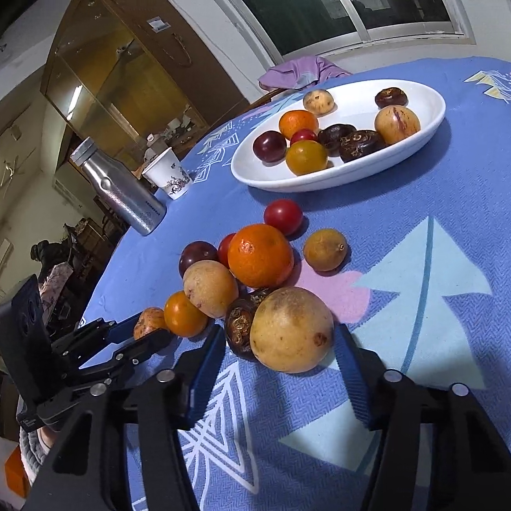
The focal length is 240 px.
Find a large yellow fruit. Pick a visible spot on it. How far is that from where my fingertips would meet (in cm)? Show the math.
Where the fingertips would meet: pixel (282, 334), depth ≈ 12.9 cm
Large yellow fruit: pixel (292, 329), depth ≈ 10.9 cm
Ahead = object depth − fingertip depth = 10.9 − 12.9 = -2.0 cm
Right of the fingertips ≈ 0.4 cm
Down from the fingertips ≈ -0.8 cm
Distance = √(ahead² + right² + down²) = √((-2.0)² + 0.4² + (-0.8)²) = 2.2 cm
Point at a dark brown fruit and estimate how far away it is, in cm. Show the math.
Position in the image: (240, 324)
Edges: (235, 354), (250, 293)
Size in the image = √((250 − 235)² + (354 − 293)²) = 63 px
Actual size ≈ 4.1 cm
Distance = focal length × actual size ÷ size in the image = 240 × 4.1 ÷ 63 = 15.6 cm
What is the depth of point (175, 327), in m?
0.173
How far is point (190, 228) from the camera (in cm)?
30.7
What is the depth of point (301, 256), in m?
0.184
